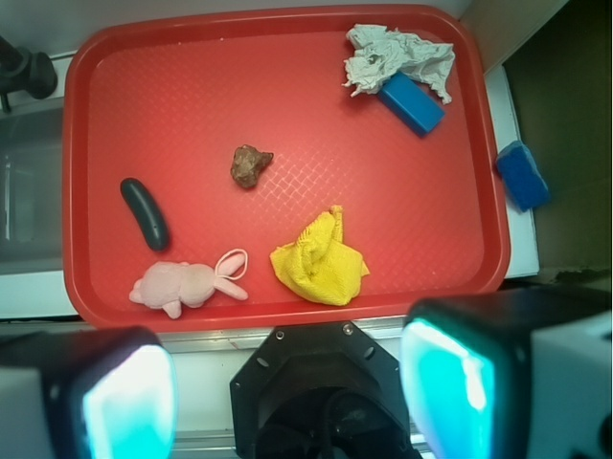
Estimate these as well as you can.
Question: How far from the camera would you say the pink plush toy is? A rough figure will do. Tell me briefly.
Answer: Close to 28cm.

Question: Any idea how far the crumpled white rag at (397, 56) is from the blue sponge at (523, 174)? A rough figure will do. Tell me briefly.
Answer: 17cm

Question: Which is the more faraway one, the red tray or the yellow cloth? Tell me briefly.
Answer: That's the red tray.

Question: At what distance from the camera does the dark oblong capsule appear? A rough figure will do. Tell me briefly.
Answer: Maybe 29cm.

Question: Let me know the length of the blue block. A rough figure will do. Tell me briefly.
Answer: About 7cm, I think.

